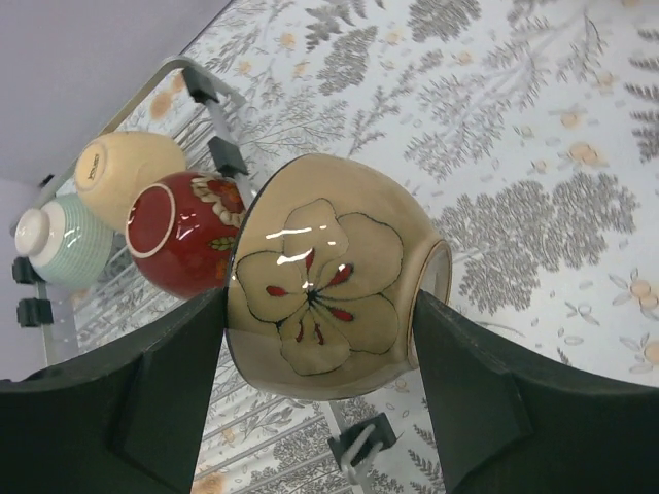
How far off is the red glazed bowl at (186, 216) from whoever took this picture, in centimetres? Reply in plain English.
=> From the viewpoint of this photo, the red glazed bowl at (186, 216) is 29.3 centimetres away.
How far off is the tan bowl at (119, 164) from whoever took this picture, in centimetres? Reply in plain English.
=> From the viewpoint of this photo, the tan bowl at (119, 164) is 35.0 centimetres away.
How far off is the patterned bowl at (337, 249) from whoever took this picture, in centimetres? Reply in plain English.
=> From the viewpoint of this photo, the patterned bowl at (337, 249) is 13.6 centimetres away.
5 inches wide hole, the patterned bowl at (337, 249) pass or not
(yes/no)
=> yes
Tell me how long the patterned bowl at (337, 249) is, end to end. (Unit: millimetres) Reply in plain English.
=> The longest side of the patterned bowl at (337, 249) is approximately 92 millimetres.
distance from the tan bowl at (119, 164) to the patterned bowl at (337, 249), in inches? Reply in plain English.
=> The patterned bowl at (337, 249) lies at a distance from the tan bowl at (119, 164) of about 11.4 inches.
